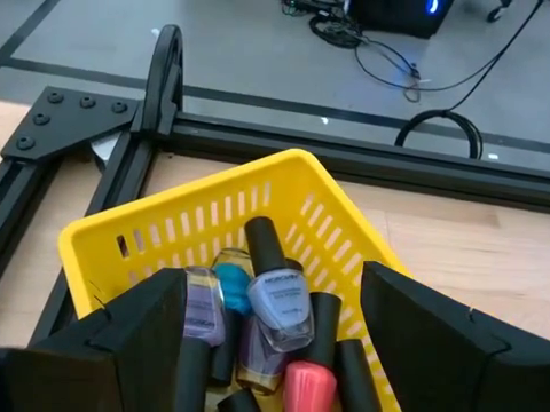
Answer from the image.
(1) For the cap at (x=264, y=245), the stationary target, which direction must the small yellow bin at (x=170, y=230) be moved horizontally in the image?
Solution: right
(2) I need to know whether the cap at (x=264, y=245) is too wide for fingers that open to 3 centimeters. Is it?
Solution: nope
